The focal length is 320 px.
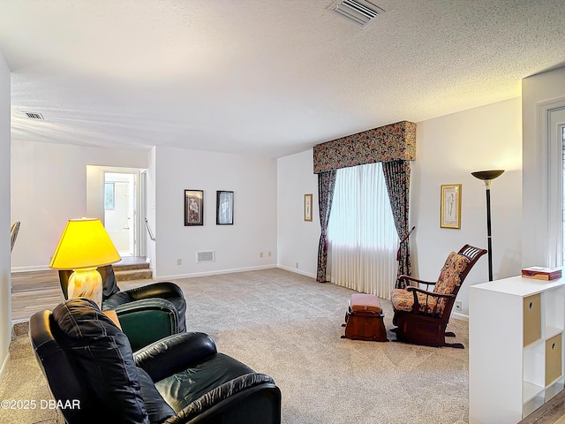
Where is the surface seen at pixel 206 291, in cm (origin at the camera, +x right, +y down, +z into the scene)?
(-132, 137, 560)

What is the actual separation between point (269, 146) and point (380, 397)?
15.9 ft

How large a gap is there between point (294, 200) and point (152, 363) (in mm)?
5554

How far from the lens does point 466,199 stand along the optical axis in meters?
4.07

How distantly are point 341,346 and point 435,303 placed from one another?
43.1 inches

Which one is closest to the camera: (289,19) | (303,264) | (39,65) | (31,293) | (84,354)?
(84,354)

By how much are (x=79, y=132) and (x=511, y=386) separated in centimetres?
624

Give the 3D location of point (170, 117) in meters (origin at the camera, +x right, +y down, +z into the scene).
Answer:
(-1.53, -1.30, 4.43)

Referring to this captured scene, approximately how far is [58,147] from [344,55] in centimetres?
624

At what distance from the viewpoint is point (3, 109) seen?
270 centimetres

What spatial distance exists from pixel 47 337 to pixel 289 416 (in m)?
1.70

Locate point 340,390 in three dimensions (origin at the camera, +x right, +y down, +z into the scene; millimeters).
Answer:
(455, 1406, 2543)

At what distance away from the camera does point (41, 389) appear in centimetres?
252

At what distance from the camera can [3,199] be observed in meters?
2.77

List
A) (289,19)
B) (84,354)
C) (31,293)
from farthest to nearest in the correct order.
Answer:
(31,293)
(289,19)
(84,354)

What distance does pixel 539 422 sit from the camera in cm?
196

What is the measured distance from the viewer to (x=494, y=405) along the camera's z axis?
207cm

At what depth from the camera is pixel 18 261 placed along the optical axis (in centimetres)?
614

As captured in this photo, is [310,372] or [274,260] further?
[274,260]

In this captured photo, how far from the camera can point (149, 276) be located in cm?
656

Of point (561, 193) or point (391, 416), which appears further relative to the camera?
point (561, 193)

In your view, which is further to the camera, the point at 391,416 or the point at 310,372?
the point at 310,372

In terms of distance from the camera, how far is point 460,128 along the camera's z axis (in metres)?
4.14
